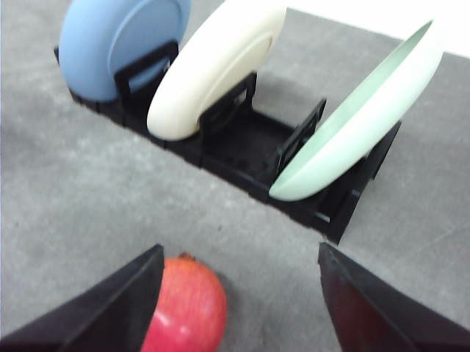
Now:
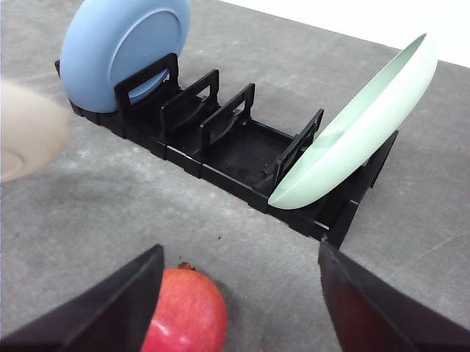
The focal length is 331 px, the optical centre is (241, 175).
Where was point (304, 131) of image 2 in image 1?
[305, 122]
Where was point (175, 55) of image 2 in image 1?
[176, 43]
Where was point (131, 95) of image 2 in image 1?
[130, 83]
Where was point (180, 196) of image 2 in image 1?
[180, 187]
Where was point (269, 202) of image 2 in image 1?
[270, 194]
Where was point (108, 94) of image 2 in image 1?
[107, 82]
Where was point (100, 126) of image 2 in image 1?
[99, 114]
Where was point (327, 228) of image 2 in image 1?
[328, 220]
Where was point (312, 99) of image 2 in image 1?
[314, 89]
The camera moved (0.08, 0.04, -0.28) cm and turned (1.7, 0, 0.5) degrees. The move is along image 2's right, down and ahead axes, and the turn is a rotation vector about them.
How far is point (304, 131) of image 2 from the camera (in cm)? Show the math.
In image 1: (305, 122)
Lens distortion: small
With the camera's turn undone = (305, 122) rotated by (-1.7, 0, -0.5) degrees = (304, 131)
Shift in x = 304 - 304 = 0 px, too small to triangulate
Depth by eye: about 34.5 cm
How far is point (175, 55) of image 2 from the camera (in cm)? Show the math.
In image 1: (176, 43)
Lens distortion: small
With the camera's turn undone = (176, 43) rotated by (-1.7, 0, -0.5) degrees = (176, 55)
Shift in x = 176 - 175 = 1 px, too small to triangulate
Depth by eye: about 44.9 cm
